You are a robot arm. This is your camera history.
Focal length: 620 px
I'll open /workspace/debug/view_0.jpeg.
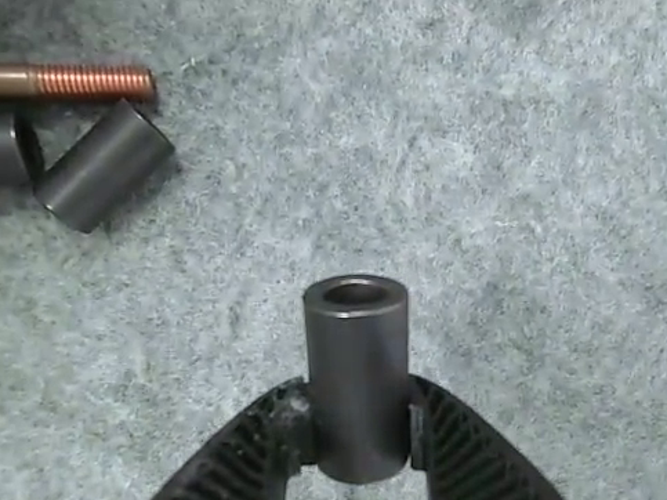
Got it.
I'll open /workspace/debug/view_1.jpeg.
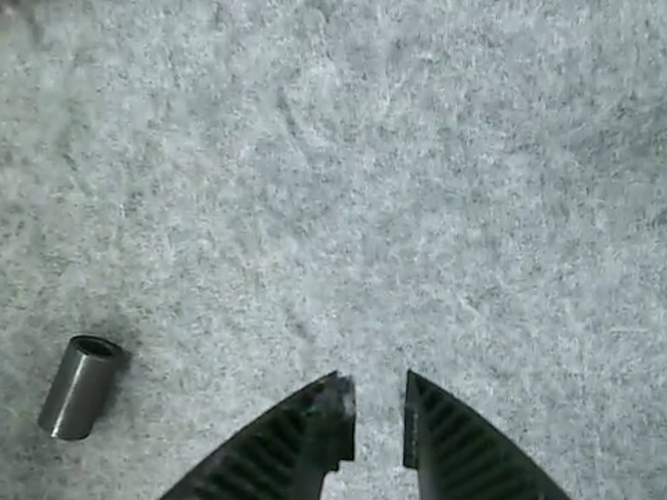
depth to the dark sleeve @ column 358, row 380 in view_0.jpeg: 11.1 centimetres.
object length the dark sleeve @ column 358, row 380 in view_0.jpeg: 4.0 centimetres.
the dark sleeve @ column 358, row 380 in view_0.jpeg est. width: 1.9 centimetres.
